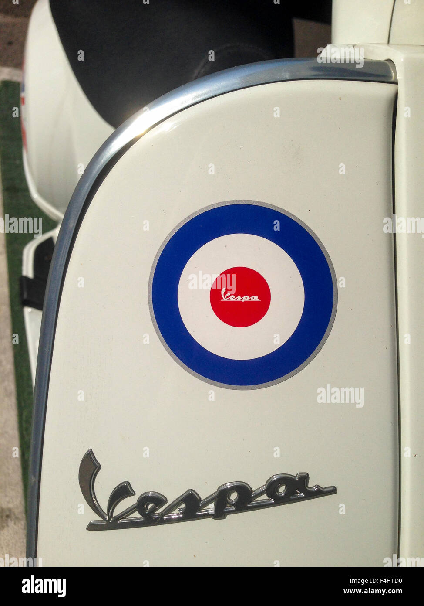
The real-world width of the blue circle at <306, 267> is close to 3.8 inches.
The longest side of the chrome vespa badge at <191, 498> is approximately 5.2 inches.
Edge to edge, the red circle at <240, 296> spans 1.2 inches.
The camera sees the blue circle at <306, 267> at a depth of 13.2 inches.
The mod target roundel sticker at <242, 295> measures 3.9 inches across.
